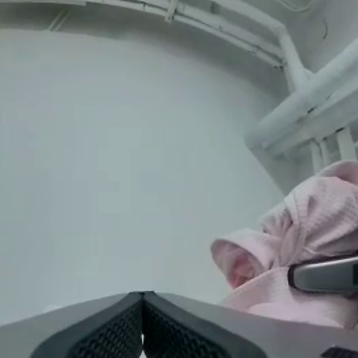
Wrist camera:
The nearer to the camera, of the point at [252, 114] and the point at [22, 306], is the point at [22, 306].
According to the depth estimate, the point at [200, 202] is 117.3 centimetres from the camera.
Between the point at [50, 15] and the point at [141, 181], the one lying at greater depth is the point at [50, 15].
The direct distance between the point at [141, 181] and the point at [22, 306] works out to 90.1 centimetres.
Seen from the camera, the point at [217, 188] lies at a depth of 124.6 centimetres.
